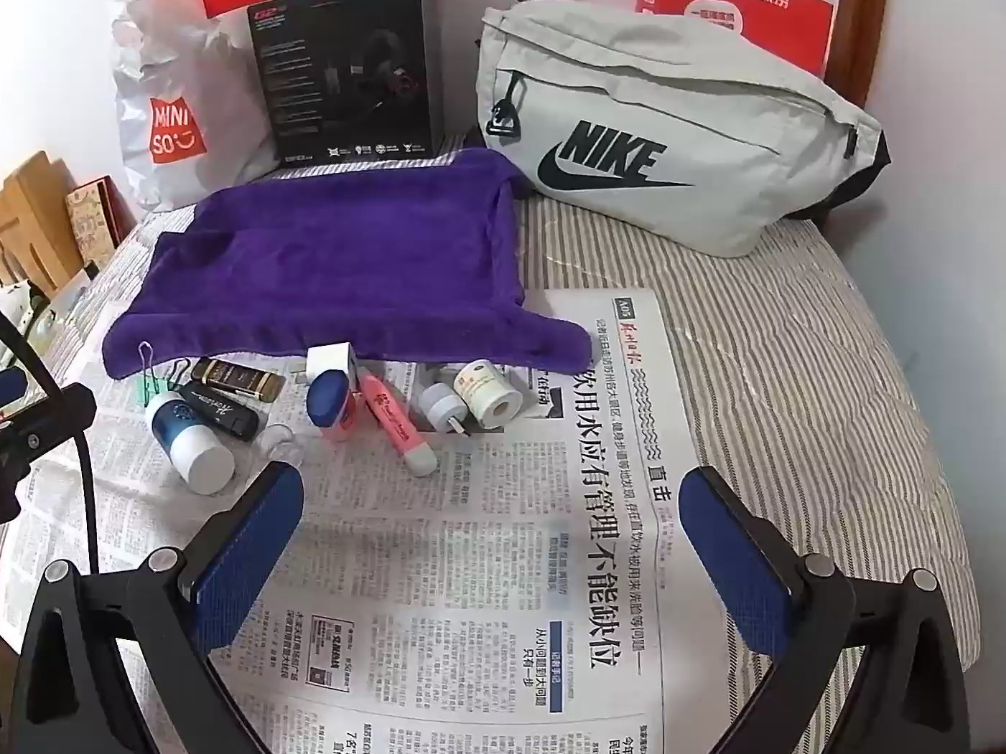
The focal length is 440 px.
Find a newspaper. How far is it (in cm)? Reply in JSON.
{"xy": [517, 615], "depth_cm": 18.7}
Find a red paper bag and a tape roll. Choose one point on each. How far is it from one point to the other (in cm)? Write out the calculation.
Red paper bag: pixel (788, 21), depth ≈ 31.7 cm
Tape roll: pixel (489, 394), depth ≈ 24.7 cm
Offset across the image ≈ 52.1 cm
Depth offset = 31.7 − 24.7 = 7.0 cm
Distance = √(offset across the image² + depth offset²) = √(52.1² + 7.0²) = 52.6 cm
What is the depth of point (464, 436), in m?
0.257
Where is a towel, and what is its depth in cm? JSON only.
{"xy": [401, 265], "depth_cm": 35.9}
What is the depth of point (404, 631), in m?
0.180
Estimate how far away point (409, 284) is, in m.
0.342
